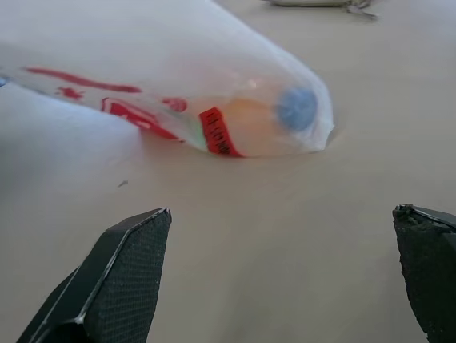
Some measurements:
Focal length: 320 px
how wide the blue cap is? Roughly is fine.
Somewhere near 3 cm.

What's the depth of the blue cap in this frame? Roughly is fine.
Maybe 21 cm.

